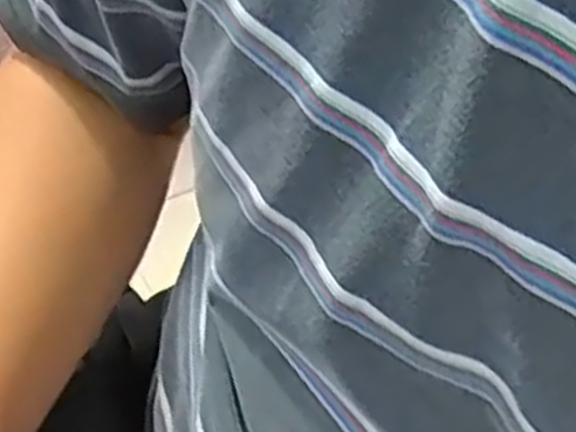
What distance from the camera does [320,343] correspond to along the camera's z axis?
291 millimetres

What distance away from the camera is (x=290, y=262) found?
0.951 feet

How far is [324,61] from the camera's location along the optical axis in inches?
9.88

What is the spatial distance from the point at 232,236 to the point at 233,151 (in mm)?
35

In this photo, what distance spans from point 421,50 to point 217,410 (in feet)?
0.53

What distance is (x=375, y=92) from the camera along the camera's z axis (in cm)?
24.7

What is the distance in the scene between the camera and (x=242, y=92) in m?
0.28

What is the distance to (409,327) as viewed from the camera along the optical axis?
273mm

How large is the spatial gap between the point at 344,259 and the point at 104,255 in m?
0.16

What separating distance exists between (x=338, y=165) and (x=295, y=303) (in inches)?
2.16

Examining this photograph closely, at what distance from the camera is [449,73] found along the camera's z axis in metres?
0.23

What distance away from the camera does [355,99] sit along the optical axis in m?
0.25

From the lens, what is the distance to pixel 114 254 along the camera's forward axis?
0.40 metres

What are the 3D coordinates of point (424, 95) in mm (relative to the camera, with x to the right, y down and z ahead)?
(34, -31, 238)

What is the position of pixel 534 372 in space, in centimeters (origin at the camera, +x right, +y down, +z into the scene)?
(6.3, 4.1, 25.8)

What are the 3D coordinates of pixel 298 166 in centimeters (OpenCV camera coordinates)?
(0.2, -1.5, 27.0)
